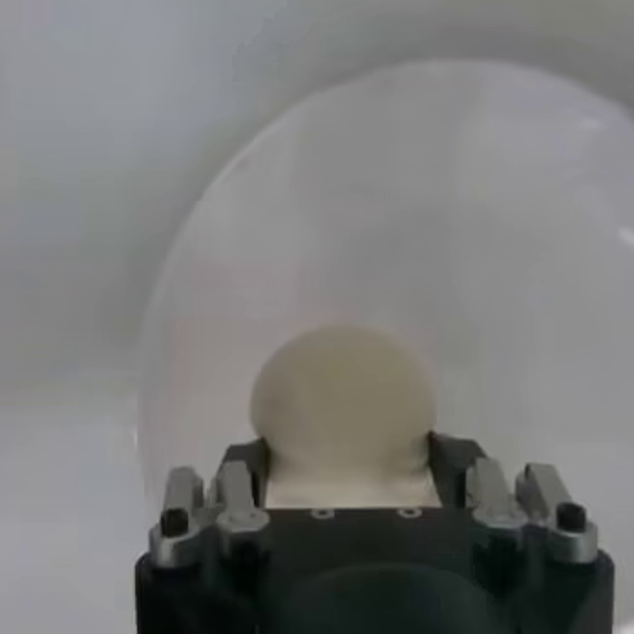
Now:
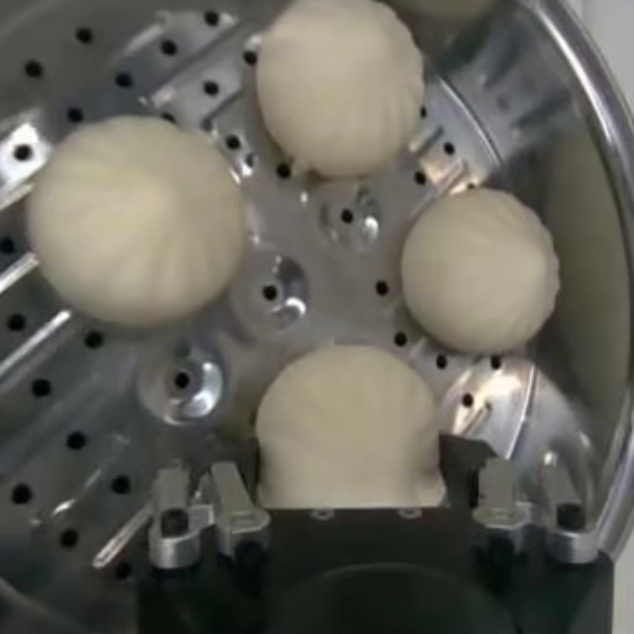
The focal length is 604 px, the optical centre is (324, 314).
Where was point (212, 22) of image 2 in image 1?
out of view
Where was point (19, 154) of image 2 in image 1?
out of view
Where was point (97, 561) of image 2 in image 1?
out of view
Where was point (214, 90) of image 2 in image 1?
out of view
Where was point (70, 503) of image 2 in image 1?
out of view
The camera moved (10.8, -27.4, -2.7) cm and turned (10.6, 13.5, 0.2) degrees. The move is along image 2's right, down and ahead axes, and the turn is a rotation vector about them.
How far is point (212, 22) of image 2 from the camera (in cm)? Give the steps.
In image 1: out of view, so can't triangulate
Estimated depth ≈ 25.9 cm
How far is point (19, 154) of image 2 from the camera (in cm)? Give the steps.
In image 1: out of view, so can't triangulate
Estimated depth ≈ 22.1 cm
